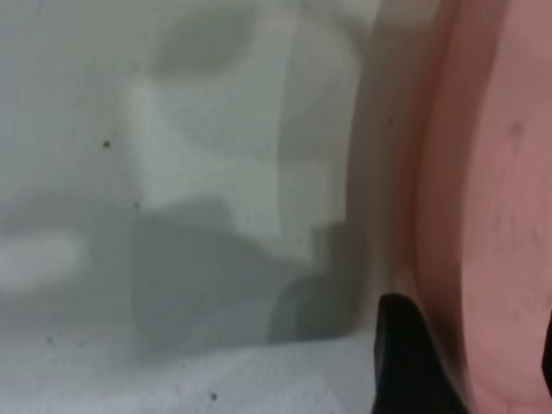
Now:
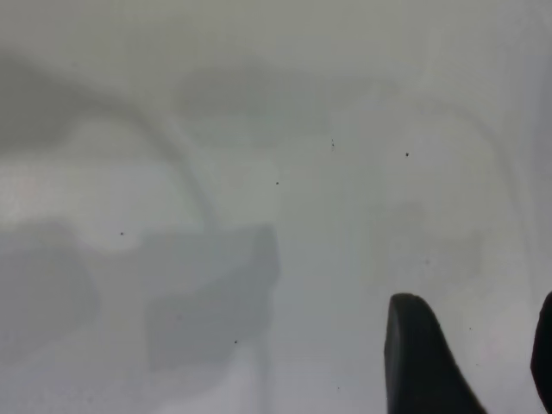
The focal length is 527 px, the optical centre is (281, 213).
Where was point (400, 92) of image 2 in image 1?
out of view
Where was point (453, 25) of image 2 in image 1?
out of view
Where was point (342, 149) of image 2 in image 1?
out of view
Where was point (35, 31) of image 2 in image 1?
out of view
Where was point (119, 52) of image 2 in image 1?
out of view
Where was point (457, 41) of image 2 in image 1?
out of view
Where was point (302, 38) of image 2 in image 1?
out of view
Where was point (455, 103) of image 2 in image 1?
out of view
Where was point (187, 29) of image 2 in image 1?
out of view
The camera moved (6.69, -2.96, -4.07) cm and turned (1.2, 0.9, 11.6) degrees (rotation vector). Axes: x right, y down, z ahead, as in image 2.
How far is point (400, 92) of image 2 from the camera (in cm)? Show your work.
Match in image 1: out of view, so can't triangulate
Depth by eye ≈ 22.5 cm
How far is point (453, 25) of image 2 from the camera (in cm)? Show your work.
Match in image 1: out of view, so can't triangulate
Depth by eye ≈ 23.9 cm
